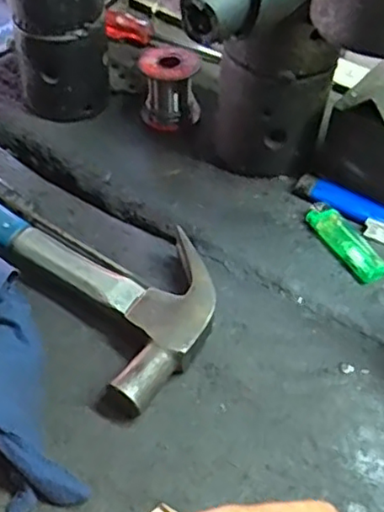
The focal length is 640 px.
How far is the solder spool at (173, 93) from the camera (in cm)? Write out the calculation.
Edge pixels: (168, 45), (168, 131)
Actual span ≈ 7.7 cm
Span in pixels = 131 - 45 = 86 px
Depth = focal length · actual span / span in pixels = 640 · 7.7 / 86 = 57.3 cm
